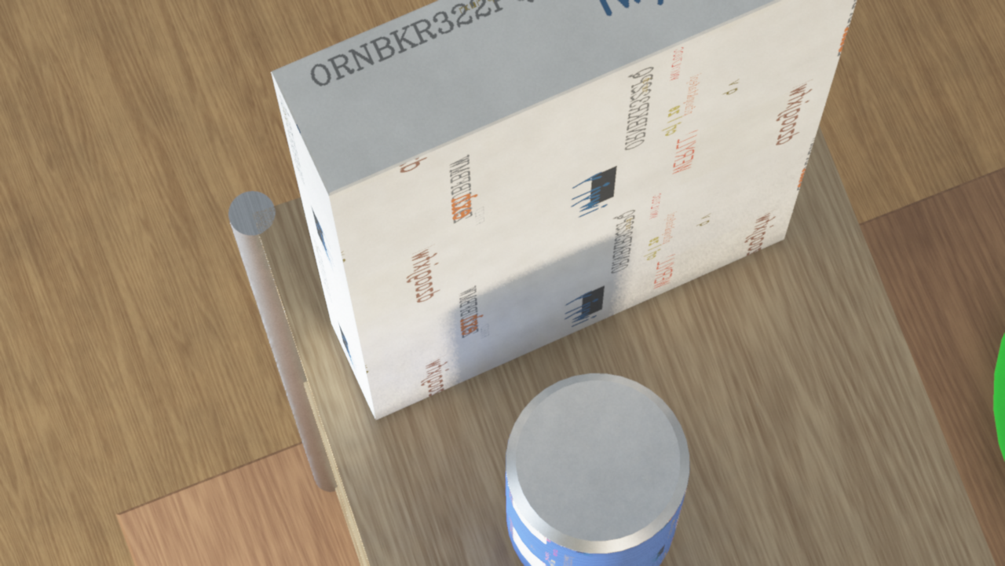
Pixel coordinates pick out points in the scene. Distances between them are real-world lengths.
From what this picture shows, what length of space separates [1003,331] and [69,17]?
1282mm

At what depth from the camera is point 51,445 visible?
2.649 metres

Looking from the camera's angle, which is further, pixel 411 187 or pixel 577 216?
pixel 577 216

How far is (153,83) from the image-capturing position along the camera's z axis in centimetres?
275.5

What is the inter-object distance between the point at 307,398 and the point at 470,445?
1.088ft

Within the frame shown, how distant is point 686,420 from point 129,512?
2.095 ft

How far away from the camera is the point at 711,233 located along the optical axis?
3.856 feet

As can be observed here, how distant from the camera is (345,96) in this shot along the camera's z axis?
0.927m

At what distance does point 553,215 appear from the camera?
41.36 inches

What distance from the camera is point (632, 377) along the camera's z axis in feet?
4.011

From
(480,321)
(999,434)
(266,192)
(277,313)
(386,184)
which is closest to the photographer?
(386,184)

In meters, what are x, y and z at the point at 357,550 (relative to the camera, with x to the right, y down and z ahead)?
(-0.092, 0.170, 1.742)

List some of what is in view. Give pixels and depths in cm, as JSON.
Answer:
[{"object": "can", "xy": [595, 475], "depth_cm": 109.7}]

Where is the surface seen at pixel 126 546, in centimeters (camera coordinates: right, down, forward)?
(-35.9, 25.1, 262.1)

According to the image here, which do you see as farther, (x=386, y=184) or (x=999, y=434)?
(x=999, y=434)

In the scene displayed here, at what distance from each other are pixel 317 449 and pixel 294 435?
1.008 meters

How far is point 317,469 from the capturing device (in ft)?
5.591

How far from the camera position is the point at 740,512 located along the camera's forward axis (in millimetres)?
1205
